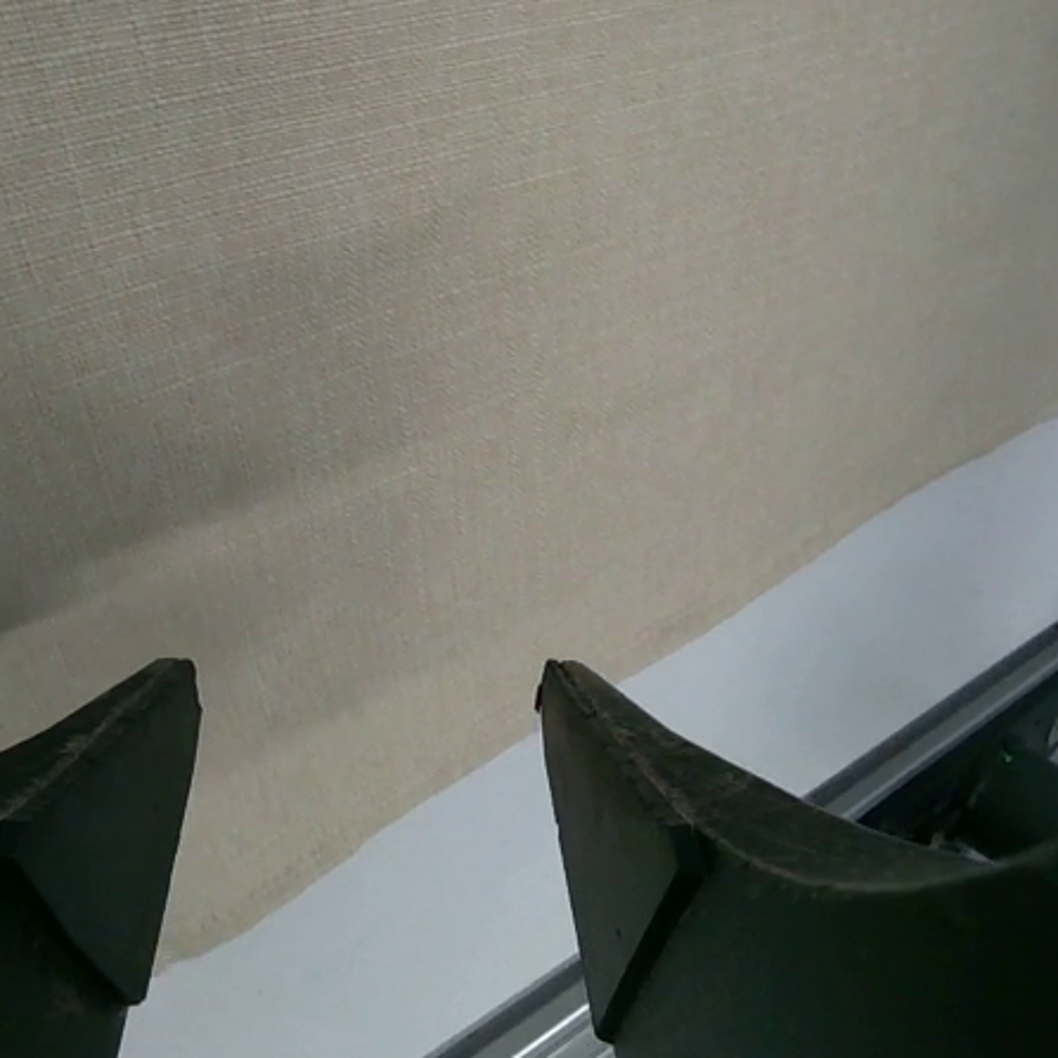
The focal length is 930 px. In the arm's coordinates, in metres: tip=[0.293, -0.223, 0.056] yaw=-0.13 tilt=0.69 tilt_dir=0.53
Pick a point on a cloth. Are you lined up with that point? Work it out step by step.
Cloth: at (363, 353)
Where the gripper would land if lowered straight down: (257, 575)
Offset right in the picture ≈ 0.024 m
Offset up in the picture ≈ 0.040 m
Picture right, in the arm's axes = (cos(yaw), sin(yaw)) = (cos(-0.13), sin(-0.13)) = (0.992, -0.130)
Picture up, in the arm's axes = (-sin(yaw), cos(yaw)) = (0.130, 0.992)
Move = offset right * picture right + offset up * picture up = 0.024 * (0.992, -0.130) + 0.040 * (0.130, 0.992) = (0.029, 0.037) m
Target = tip + move = (0.293, -0.223) + (0.029, 0.037) = (0.322, -0.186) m
Distance to move = sqrt(0.029^2 + 0.037^2) = 0.047 m
Lined up (within 0.02 m)? 0.047 >= 0.02, so no
